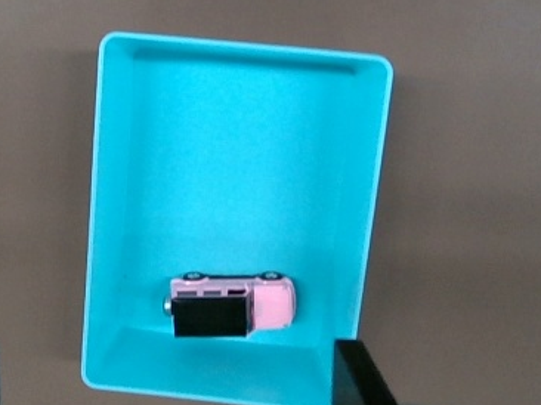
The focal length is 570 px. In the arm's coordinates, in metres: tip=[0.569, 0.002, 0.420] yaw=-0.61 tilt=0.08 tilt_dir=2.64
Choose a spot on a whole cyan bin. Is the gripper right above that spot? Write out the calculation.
Whole cyan bin: pixel (238, 151)
Where the gripper would land: (226, 150)
Offset right in the image ~ 0.013 m
Offset up in the image ~ -0.001 m
Image right, in the arm's axes = (cos(yaw), sin(yaw)) = (cos(-0.61), sin(-0.61)) = (0.820, -0.573)
Image up, in the arm's axes = (-sin(yaw), cos(yaw)) = (0.573, 0.820)
Move = offset right * image right + offset up * image up = 0.013 * (0.820, -0.573) + (-0.001) * (0.573, 0.820) = (0.010, -0.008) m
New position = tip + move = (0.569, 0.002) + (0.010, -0.008) = (0.579, -0.006) m
Length of the move = sqrt(0.010**2 + (-0.008)**2) = 0.013 m
Lined up (within 0.02 m)? 0.013 < 0.02, so yes
